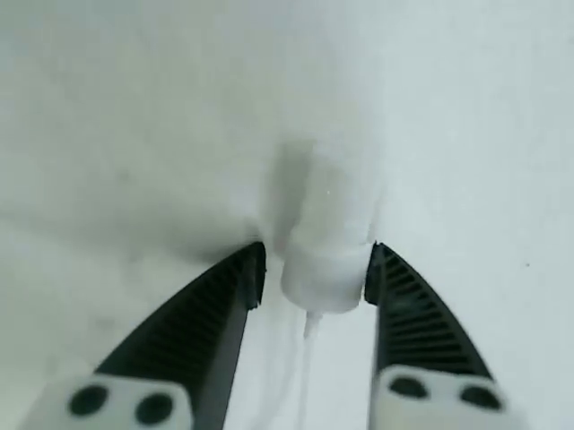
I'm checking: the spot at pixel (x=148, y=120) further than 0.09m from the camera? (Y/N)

Y.

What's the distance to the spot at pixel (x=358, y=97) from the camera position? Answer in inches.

4.9in.

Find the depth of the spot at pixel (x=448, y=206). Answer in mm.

148mm.

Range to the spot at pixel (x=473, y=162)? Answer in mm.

143mm.

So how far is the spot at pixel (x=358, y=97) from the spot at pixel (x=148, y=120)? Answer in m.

0.062m.

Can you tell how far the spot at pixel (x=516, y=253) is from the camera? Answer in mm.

164mm.

